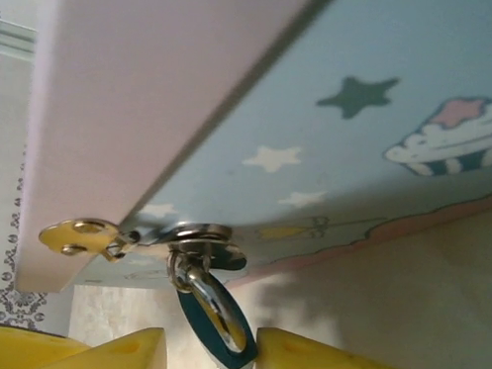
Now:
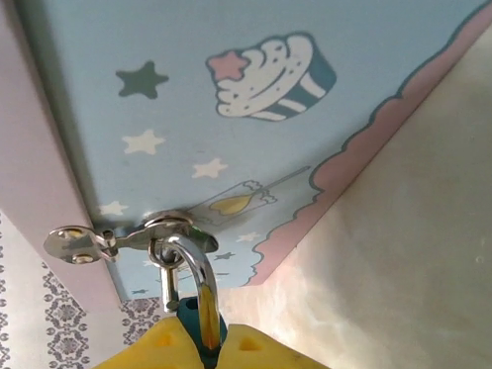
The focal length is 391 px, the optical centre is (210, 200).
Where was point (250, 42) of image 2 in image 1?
moved
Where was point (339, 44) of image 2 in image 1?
out of view
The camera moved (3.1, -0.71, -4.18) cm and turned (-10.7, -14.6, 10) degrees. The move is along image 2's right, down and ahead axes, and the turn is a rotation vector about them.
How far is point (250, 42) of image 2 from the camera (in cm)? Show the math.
Match in image 1: it moved, so can't triangulate
Depth ≈ 5.0 cm
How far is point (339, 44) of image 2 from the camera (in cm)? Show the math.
Match in image 1: out of view, so can't triangulate
Depth ≈ 5.2 cm
